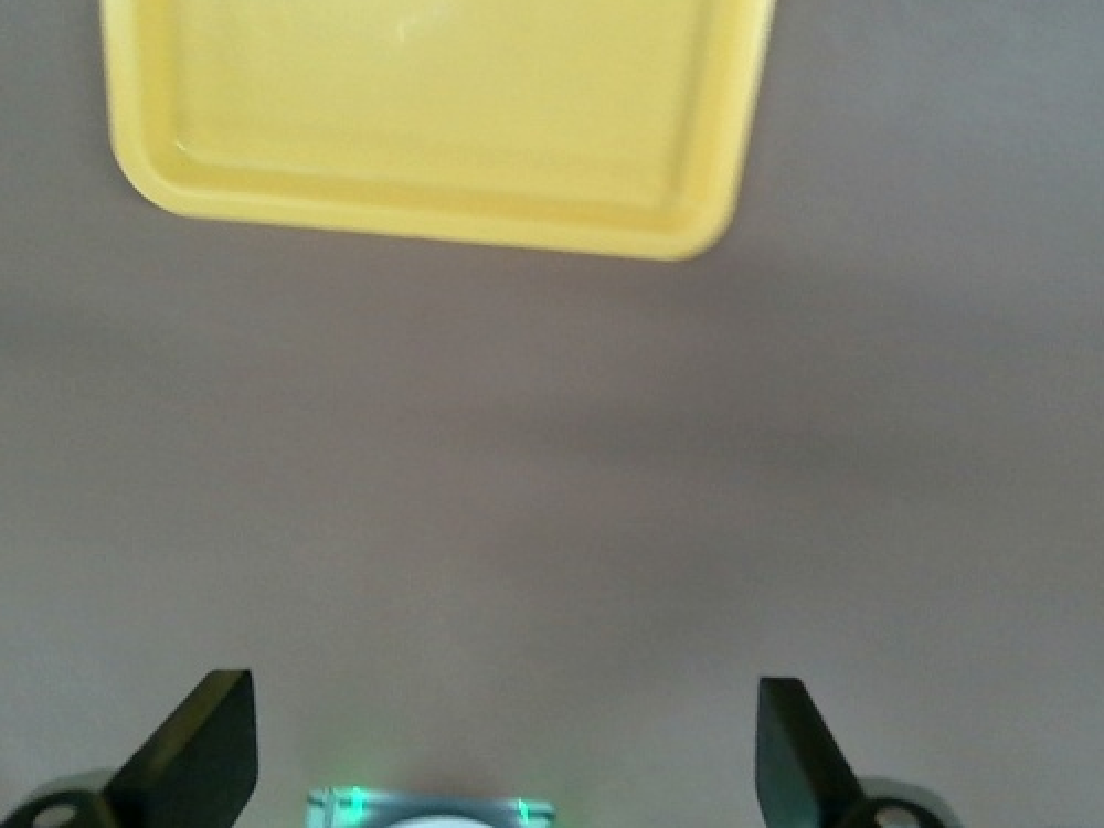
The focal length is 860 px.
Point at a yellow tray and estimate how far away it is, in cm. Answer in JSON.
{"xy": [469, 45], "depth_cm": 46.5}
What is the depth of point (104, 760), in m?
0.624
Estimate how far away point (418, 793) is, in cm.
67.5
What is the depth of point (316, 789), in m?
0.661
